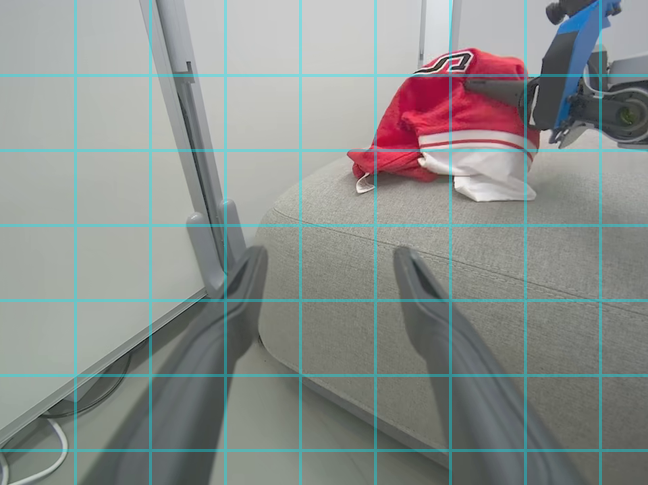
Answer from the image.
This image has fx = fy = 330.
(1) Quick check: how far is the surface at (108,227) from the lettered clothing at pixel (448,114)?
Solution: Roughly 52.0 cm.
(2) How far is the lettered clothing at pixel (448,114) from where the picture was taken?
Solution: Roughly 34.2 cm.
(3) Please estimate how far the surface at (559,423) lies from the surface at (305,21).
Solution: Roughly 86.7 cm.
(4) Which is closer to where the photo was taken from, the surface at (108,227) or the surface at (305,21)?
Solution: The surface at (108,227).
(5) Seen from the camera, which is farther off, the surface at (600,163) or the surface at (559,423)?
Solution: The surface at (600,163).
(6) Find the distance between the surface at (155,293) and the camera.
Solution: Roughly 62.6 cm.
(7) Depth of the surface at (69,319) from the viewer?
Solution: Roughly 51.4 cm.
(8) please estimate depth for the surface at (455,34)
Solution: Roughly 96.4 cm.
